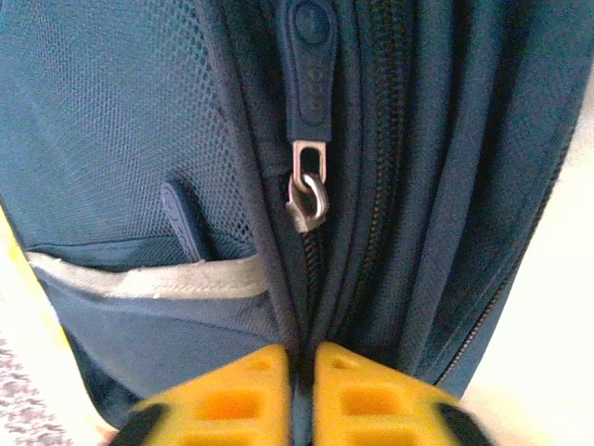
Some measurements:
<question>Given the point at (x=342, y=28) and the point at (x=361, y=336), return the one closer to the camera. Reply in plain English.</question>
<answer>Comparing the point at (x=342, y=28) and the point at (x=361, y=336), the smaller distance from the camera belongs to the point at (x=342, y=28).</answer>
<question>Estimate how far from the lens the point at (x=505, y=185) is. Reply in plain English.</question>
<answer>In camera coordinates, the point at (x=505, y=185) has a depth of 10.1 cm.</answer>
<question>Tell me the distance from the camera to the point at (x=388, y=208). Reply in plain English.</question>
<answer>The range from the camera to the point at (x=388, y=208) is 9.9 cm.</answer>
<question>From where this photo was taken, how far away is the point at (x=292, y=170)? Reply in plain English.</question>
<answer>The distance between the lens and the point at (x=292, y=170) is 8.9 cm.</answer>
<question>Depth of the point at (x=316, y=189) from the viewer? Reply in plain English.</question>
<answer>The range from the camera to the point at (x=316, y=189) is 8.8 cm.</answer>
<question>Work out how far the point at (x=520, y=160) is from the camera's viewpoint. Reply in plain English.</question>
<answer>Looking through the camera, the point at (x=520, y=160) is about 9.8 cm away.</answer>
<question>Length of the straight line joining the point at (x=520, y=160) and the point at (x=342, y=28)? Reply in plain English.</question>
<answer>The Euclidean distance from the point at (x=520, y=160) to the point at (x=342, y=28) measures 5.9 cm.</answer>
